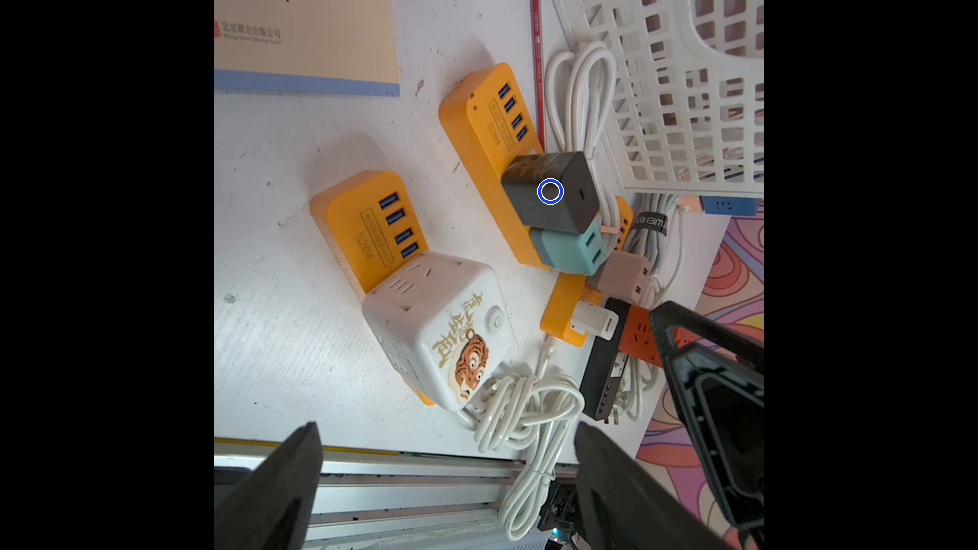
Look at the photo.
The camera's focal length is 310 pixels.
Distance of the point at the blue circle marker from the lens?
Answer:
It's roughly 19.7cm from the lens.
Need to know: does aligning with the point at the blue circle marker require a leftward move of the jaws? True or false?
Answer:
false
